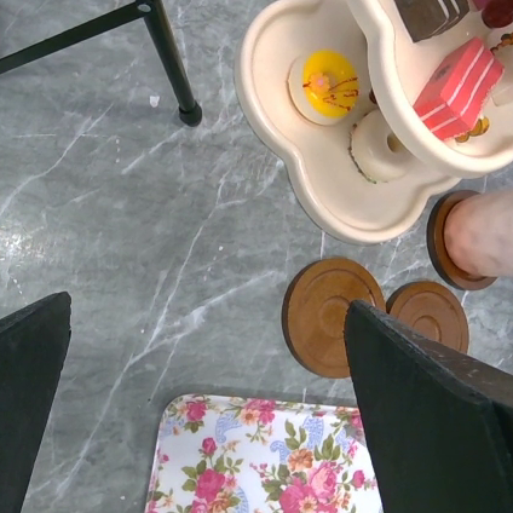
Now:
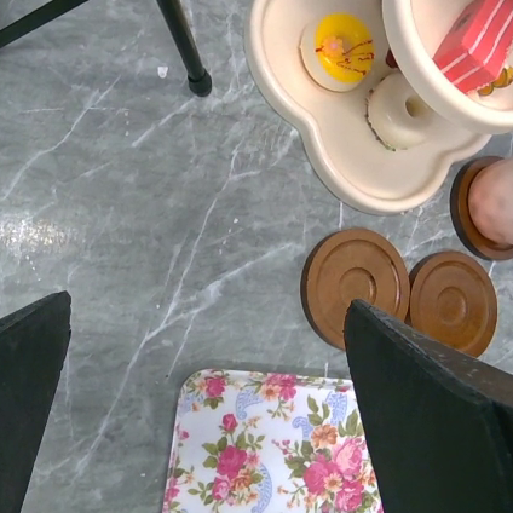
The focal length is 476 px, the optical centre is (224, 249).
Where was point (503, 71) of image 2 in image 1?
[478, 122]
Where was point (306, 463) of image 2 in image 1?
[282, 487]
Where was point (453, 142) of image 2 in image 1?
[431, 176]
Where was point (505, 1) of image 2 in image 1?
[481, 56]
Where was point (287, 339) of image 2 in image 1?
[267, 364]
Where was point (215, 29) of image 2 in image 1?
[207, 61]
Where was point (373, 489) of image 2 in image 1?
[346, 512]
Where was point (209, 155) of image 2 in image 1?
[197, 183]
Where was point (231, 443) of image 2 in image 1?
[210, 466]
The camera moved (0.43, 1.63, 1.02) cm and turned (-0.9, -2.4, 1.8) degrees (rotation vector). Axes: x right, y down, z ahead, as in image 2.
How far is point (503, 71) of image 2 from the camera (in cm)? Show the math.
Same point in image 1: (478, 122)
Lens distortion: small
Corrected for the turn = (478, 122) rotated by (0.9, 2.4, -1.8) degrees = (501, 102)
Shift in y = 102 - 71 = 31 px
Pixels from centre = 102 - 249 = -147 px
Depth = (focal length * move down - pixels from centre * move ahead) / shift = (476 * 1.63 - (-147) * 1.02) / 31 = (775.88 - (-149.94)) / 31 = 925.82 / 31 = 29.9 cm
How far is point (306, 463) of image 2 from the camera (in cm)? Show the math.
Same point in image 1: (282, 487)
Lens distortion: small
Corrected for the turn = (282, 487) rotated by (0.9, 2.4, -1.8) degrees = (309, 477)
Shift in y = 477 - 463 = 14 px
Pixels from centre = 477 - 249 = 228 px
Depth = (focal length * move down - pixels from centre * move ahead) / shift = (476 * 1.63 - 228 * 1.02) / 14 = (775.88 - 232.56) / 14 = 543.32 / 14 = 38.8 cm
